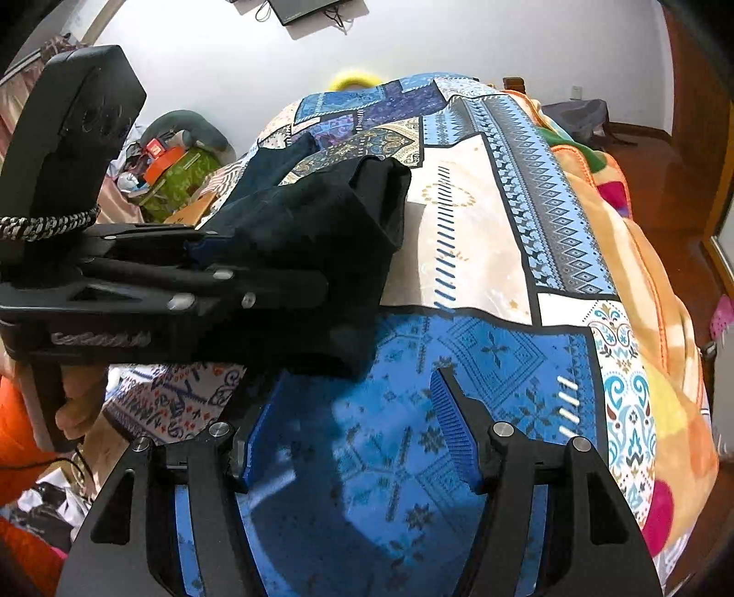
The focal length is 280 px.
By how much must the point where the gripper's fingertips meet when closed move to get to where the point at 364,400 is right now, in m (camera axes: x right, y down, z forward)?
(0.002, 0.010, 0.005)

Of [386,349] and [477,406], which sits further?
[386,349]

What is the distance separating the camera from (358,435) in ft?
0.398

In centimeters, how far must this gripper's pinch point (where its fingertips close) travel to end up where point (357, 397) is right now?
1.2

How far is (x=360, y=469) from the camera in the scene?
4.31 inches

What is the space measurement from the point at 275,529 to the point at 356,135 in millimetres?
504

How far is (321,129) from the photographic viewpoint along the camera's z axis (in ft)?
1.934

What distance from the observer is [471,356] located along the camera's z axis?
5.61 inches

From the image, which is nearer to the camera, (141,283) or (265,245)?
(141,283)

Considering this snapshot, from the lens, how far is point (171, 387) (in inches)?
6.11

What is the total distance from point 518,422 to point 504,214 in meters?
0.200

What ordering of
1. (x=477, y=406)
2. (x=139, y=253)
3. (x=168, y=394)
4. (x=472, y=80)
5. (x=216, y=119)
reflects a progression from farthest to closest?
1. (x=216, y=119)
2. (x=472, y=80)
3. (x=168, y=394)
4. (x=139, y=253)
5. (x=477, y=406)

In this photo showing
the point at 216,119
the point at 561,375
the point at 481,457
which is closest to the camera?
the point at 481,457

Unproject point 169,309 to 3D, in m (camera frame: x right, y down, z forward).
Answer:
(-0.050, 0.001, 0.064)

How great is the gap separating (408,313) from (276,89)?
5.387 ft

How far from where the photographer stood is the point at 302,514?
0.320ft

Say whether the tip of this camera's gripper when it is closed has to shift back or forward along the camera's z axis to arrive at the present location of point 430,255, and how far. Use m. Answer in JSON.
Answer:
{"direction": "forward", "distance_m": 0.070}

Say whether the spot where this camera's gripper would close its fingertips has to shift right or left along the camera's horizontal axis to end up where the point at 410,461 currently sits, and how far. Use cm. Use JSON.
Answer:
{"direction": "right", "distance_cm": 2.1}

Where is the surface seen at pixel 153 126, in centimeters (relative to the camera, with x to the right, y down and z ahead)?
(-124.7, -108.4, 112.0)

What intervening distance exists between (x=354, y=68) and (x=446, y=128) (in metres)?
1.194

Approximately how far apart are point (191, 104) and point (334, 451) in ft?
6.520

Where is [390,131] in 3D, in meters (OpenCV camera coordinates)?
(0.050, -0.275, 0.387)

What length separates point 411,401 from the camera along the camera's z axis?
12.8 centimetres

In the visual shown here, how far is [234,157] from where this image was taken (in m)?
1.559

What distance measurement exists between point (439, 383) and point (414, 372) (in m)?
0.034

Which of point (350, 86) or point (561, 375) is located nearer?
point (561, 375)

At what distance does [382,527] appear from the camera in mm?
89
